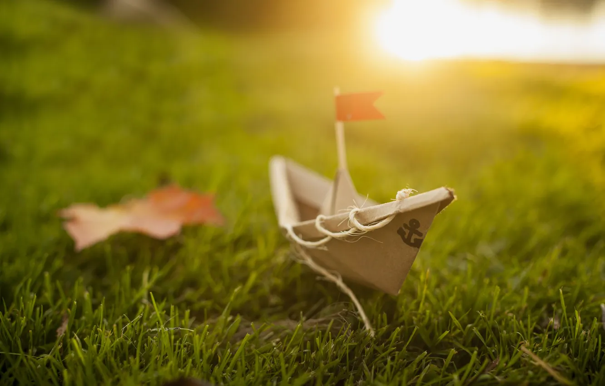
Q: I want to know how far the brown paper boat at (x=354, y=250) is from the camera.
1: 0.136 meters 2: 0.268 meters
A: 2
